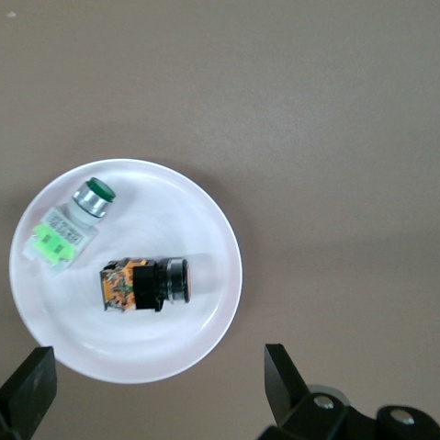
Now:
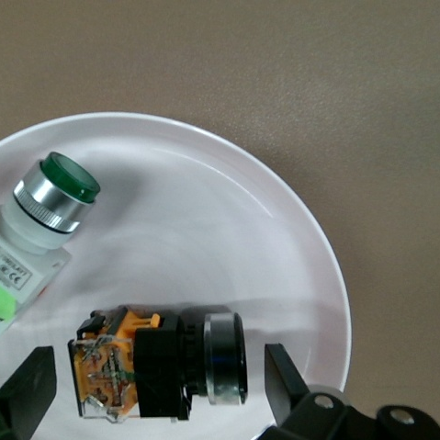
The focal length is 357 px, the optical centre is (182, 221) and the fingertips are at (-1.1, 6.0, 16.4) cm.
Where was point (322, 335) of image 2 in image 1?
[229, 273]
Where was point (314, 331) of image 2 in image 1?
[225, 271]
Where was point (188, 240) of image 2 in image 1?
[161, 222]
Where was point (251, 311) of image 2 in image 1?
[193, 259]
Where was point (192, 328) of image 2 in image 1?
[161, 266]
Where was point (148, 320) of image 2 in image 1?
[139, 262]
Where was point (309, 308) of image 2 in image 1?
[222, 258]
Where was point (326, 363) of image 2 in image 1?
[231, 287]
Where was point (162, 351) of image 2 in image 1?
[146, 275]
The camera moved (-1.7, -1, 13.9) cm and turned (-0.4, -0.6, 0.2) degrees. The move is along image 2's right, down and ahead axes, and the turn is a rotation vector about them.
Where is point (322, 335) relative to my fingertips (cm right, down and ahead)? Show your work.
Match in image 1: (229, 273)
Lens distortion: small
Corrected for the turn = (229, 273) rotated by (0.4, 0.6, -0.2) degrees = (233, 270)
Parallax in x = 233 − 322 = -89 px
Pixels from centre = 233 − 182 = 51 px
Depth = (focal length × move right − pixels from centre × move ahead) / parallax = (357 × (-1.7) − 51 × 13.9) / (-89) = (-606.9 − 708.9) / (-89) = -1315.8 / (-89) = 14.8 cm
Right of the camera = (x − centre x) × depth / focal length = (322 − 182) × 14.8 / 357 = 5.8 cm
Down from the camera = (y − centre y) × depth / focal length = (335 − 221) × 14.8 / 357 = 4.7 cm
Offset = (right, down, depth) − fingertips = (5.8, 4.7, 14.8) − (-1.1, 6.0, 16.4) = (6.9, -1.3, -1.6) cm
Between the fingers? no
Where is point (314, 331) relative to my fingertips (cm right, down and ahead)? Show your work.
Match in image 1: (225, 271)
Lens distortion: small
Corrected for the turn = (225, 271) rotated by (0.4, 0.6, -0.2) degrees = (229, 268)
Parallax in x = 229 − 314 = -85 px
Pixels from centre = 229 − 182 = 47 px
Depth = (focal length × move right − pixels from centre × move ahead) / parallax = (357 × (-1.7) − 47 × 13.9) / (-85) = (-606.9 − 653.3) / (-85) = -1260.2 / (-85) = 14.8 cm
Right of the camera = (x − centre x) × depth / focal length = (314 − 182) × 14.8 / 357 = 5.5 cm
Down from the camera = (y − centre y) × depth / focal length = (331 − 221) × 14.8 / 357 = 4.6 cm
Offset = (right, down, depth) − fingertips = (5.5, 4.6, 14.8) − (-1.1, 6.0, 16.4) = (6.6, -1.4, -1.6) cm
Between the fingers? no
